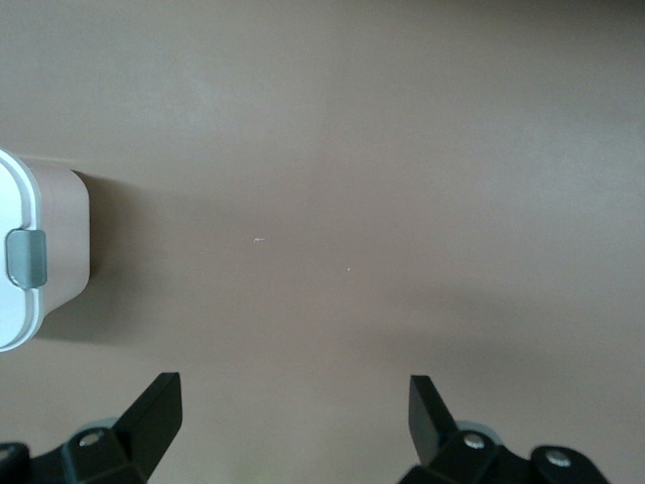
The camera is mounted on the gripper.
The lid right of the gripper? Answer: no
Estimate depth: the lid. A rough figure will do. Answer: 42 cm
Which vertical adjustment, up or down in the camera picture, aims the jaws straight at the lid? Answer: up
